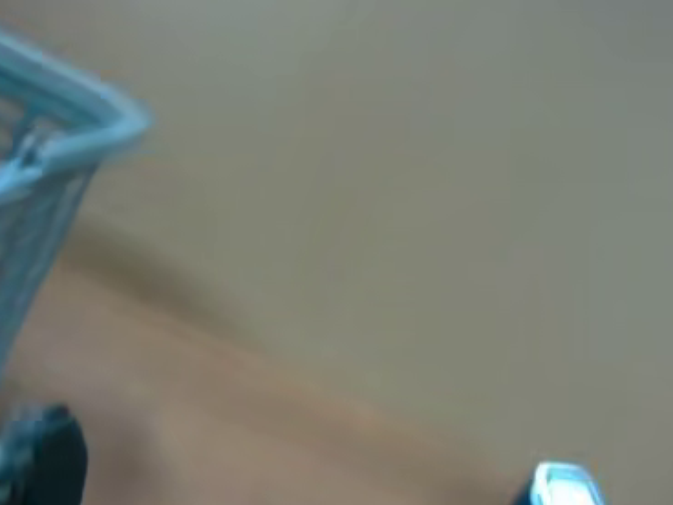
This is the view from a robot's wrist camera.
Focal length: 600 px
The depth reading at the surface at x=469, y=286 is 688 millimetres.
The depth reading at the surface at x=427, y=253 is 680 millimetres.
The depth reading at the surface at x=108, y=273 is 740 millimetres.
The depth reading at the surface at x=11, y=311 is 425 millimetres.
